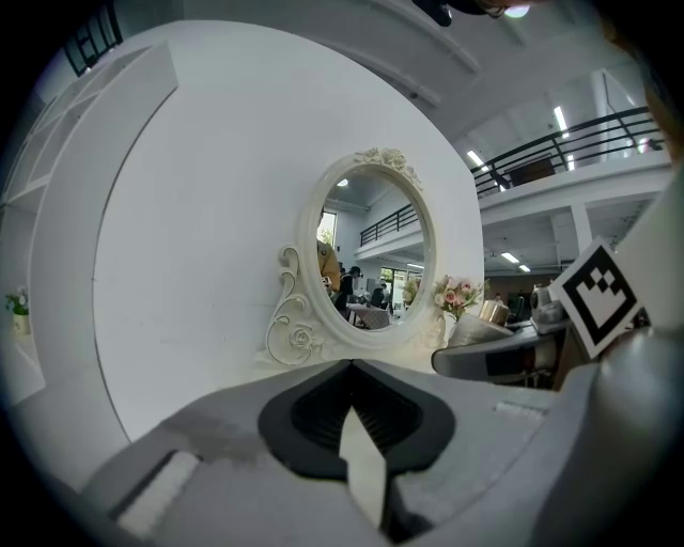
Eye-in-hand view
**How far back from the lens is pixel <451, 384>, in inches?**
2.5 in

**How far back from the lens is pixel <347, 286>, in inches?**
18.6 in

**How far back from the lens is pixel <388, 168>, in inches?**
19.8 in

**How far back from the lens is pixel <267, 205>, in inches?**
15.8 in

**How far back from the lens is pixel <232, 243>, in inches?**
14.6 in

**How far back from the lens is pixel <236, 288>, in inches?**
14.7 in

